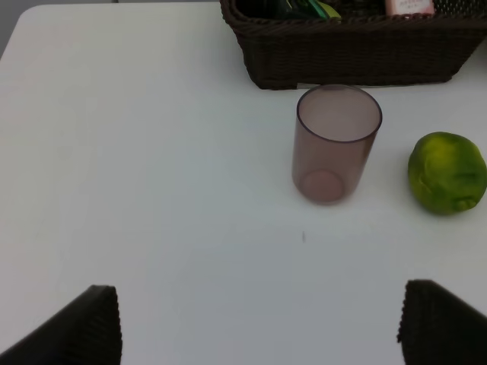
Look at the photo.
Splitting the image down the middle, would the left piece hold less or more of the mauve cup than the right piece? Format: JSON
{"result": "less"}
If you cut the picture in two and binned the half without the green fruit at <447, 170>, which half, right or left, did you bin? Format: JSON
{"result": "left"}
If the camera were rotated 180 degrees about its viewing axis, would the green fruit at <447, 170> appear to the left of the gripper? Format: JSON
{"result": "yes"}
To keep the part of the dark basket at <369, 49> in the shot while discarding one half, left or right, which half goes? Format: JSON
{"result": "left"}
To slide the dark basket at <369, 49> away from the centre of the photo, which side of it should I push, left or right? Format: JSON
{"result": "left"}
